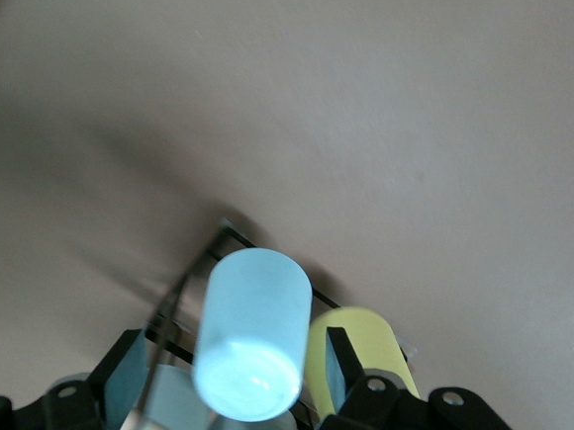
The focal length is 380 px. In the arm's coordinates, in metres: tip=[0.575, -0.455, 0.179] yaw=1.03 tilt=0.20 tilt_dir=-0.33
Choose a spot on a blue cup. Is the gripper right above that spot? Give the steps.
Blue cup: pixel (252, 337)
Spot straight below the gripper: (238, 257)
Offset right in the picture ≈ 0.008 m
Offset up in the picture ≈ -0.019 m
Picture right, in the arm's axes = (cos(yaw), sin(yaw)) = (cos(1.03), sin(1.03)) = (0.515, 0.857)
Picture up, in the arm's axes = (-sin(yaw), cos(yaw)) = (-0.857, 0.515)
Move = offset right · picture right + offset up · picture up = 0.008 · (0.515, 0.857) + (-0.019) · (-0.857, 0.515) = (0.020, -0.003) m
New position = tip + move = (0.575, -0.455) + (0.020, -0.003) = (0.595, -0.458) m
Distance to move = √(0.020² + (-0.003)²) = 0.02022 m
Lined up (within 0.02 m)? 0.02022 ≥ 0.02, so no
